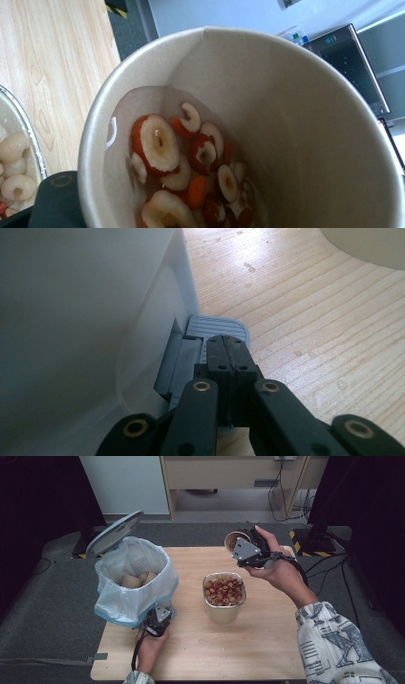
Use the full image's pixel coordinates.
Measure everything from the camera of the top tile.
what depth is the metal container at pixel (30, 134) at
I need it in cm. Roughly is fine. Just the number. 19
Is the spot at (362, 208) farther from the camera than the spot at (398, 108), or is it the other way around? spot at (398, 108)
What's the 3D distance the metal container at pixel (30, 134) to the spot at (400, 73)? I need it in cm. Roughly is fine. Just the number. 223
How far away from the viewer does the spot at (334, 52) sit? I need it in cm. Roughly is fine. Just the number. 158
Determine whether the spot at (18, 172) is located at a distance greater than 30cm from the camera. No.
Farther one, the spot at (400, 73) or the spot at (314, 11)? spot at (400, 73)
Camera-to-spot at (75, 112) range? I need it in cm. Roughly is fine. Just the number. 38
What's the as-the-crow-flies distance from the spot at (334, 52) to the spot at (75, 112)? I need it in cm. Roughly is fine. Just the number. 164
